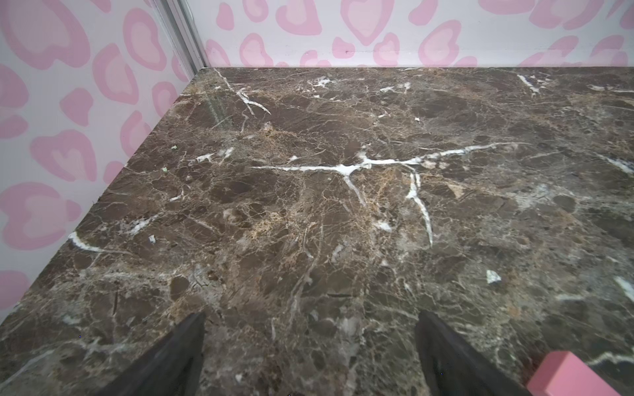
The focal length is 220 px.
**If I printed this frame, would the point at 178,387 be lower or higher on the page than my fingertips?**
In the frame, the point at 178,387 appears lower than the fingertips.

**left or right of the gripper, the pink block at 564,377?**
Right, as far as I can tell.

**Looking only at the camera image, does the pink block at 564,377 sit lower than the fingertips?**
Yes.

